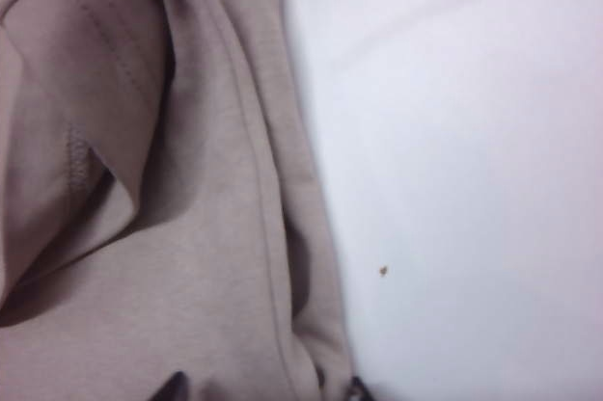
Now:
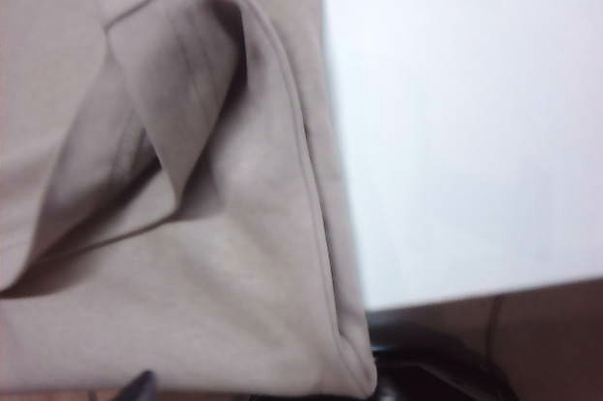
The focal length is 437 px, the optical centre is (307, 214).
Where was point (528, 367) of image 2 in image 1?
out of view
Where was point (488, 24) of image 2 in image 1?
out of view
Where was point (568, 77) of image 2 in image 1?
out of view
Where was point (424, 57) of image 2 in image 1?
out of view
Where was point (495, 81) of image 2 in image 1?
out of view
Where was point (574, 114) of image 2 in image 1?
out of view
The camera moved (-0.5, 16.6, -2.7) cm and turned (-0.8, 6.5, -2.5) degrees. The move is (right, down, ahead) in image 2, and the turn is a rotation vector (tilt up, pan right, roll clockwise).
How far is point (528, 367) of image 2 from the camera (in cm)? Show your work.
In image 1: out of view, so can't triangulate
Depth ≈ 80.5 cm
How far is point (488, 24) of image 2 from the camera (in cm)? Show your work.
In image 1: out of view, so can't triangulate
Depth ≈ 11.9 cm
